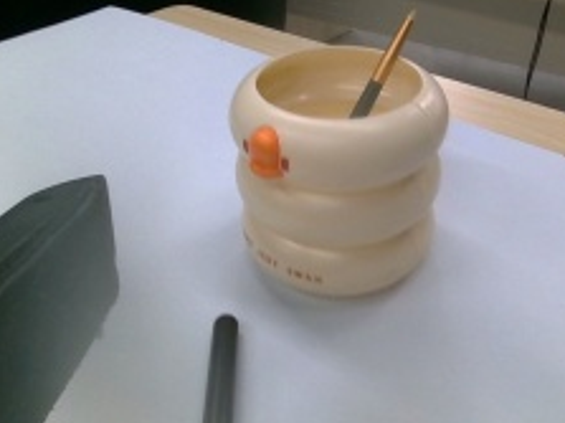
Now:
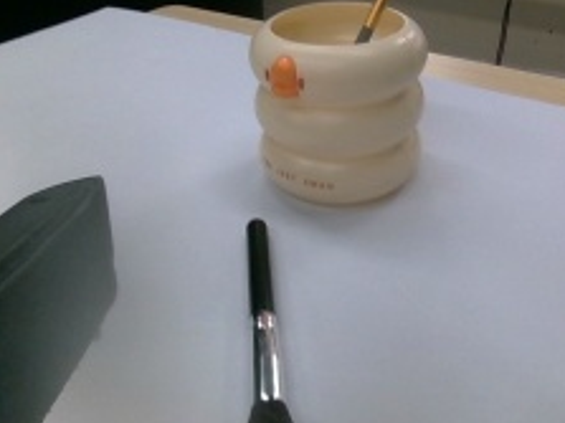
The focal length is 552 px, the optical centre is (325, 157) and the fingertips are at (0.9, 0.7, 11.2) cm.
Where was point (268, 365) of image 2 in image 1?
out of view
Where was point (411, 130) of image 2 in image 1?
[423, 212]
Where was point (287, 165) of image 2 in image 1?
[270, 247]
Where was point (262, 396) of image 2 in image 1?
out of view
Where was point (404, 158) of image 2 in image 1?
[412, 244]
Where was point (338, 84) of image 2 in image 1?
[331, 167]
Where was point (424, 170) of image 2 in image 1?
[435, 252]
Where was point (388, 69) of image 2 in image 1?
[397, 148]
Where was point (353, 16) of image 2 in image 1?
[361, 63]
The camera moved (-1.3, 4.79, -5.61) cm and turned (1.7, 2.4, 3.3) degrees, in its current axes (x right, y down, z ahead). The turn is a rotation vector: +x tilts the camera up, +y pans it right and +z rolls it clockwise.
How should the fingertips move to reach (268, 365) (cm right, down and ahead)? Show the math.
Match in image 1: out of view, so can't triangulate
Estimated depth ≈ 22.5 cm
Right of the camera = (x - centre x) × depth / focal length = (268 - 325) × 22.5 / 552 = -2.3 cm
Down from the camera = (y - centre y) × depth / focal length = (365 - 157) × 22.5 / 552 = 8.5 cm
From the fingertips = (right, down, depth) - fingertips = (-2.3, 8.5, 22.5) - (0.9, 0.7, 11.2) = (-3.2, 7.8, 11.3) cm
Between the fingers? no
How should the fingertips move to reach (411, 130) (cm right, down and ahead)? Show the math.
Match in image 1: (423, 212)
Lens distortion: small
Without the rotation = (423, 212) rotated by (-1.7, -2.4, -3.3) degrees = (403, 223)
Shift in y = 223 - 130 = 93 px
Pixels from centre = 223 - 157 = 66 px
Depth = (focal length × move down - pixels from centre × move ahead) / shift = (552 × 4.79 - 66 × (-5.61)) / 93 = (2644.08 - (-370.26)) / 93 = 3014.34 / 93 = 32.4 cm
Right of the camera = (x - centre x) × depth / focal length = (411 - 325) × 32.4 / 552 = 5.0 cm
Down from the camera = (y - centre y) × depth / focal length = (130 - 157) × 32.4 / 552 = -1.6 cm
From the fingertips = (right, down, depth) - fingertips = (5.0, -1.6, 32.4) - (0.9, 0.7, 11.2) = (4.1, -2.3, 21.2) cm
Between the fingers? no
